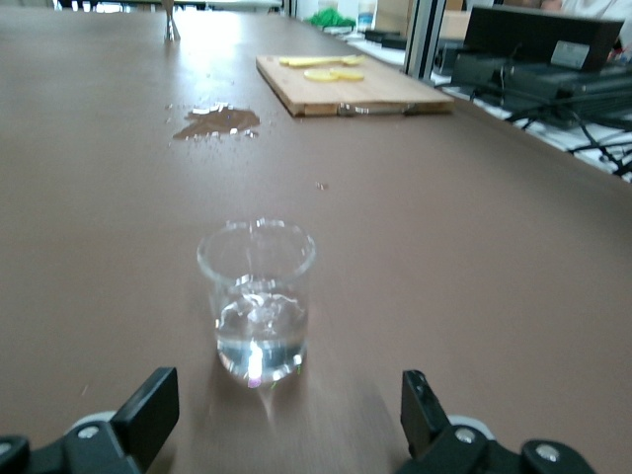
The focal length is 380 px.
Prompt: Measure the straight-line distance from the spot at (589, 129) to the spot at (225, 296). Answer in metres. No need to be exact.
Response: 0.55 m

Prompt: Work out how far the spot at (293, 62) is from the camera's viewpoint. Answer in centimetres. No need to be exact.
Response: 67 cm

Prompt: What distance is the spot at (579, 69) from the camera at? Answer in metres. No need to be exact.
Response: 0.59 m

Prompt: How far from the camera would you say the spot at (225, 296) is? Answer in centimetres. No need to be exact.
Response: 21 cm

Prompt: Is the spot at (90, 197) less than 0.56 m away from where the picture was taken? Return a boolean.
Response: true

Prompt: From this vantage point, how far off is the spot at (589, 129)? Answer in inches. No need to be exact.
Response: 20 in

